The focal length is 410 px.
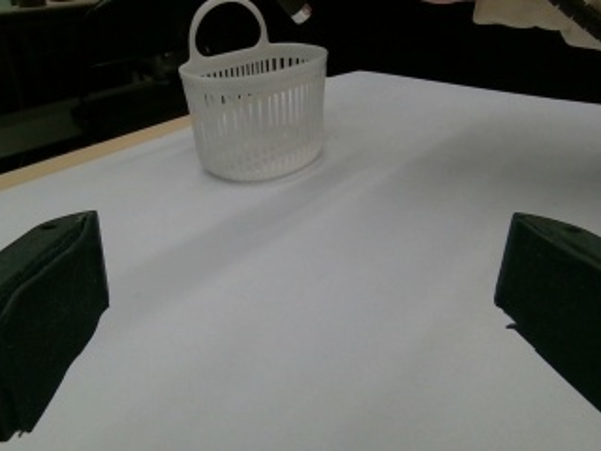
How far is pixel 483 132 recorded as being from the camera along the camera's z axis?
0.461 meters

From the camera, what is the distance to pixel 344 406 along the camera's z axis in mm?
185

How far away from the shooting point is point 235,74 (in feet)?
1.282

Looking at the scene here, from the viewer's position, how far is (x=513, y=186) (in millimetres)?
356

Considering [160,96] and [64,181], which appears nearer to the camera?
[64,181]

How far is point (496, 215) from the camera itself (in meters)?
0.319

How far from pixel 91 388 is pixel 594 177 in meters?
0.416

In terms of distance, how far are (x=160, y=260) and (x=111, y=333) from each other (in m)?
0.067

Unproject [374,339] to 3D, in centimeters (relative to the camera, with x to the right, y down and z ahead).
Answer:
(3.9, 6.0, 21.7)

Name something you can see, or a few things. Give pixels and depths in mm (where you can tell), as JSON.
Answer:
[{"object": "white slatted basket", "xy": [254, 117], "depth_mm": 328}, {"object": "pale sleeve", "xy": [523, 10]}, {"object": "white table", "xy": [399, 233], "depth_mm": 299}]

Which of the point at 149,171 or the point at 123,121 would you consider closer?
the point at 149,171

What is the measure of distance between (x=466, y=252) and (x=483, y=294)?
40 millimetres

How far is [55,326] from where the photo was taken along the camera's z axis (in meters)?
0.070

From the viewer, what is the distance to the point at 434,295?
0.803ft

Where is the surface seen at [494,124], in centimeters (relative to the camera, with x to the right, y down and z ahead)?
(22.2, -11.5, 48.3)

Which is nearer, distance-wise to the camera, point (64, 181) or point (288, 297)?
point (288, 297)

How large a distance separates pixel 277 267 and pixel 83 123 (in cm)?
115.4

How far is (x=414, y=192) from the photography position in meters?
0.350
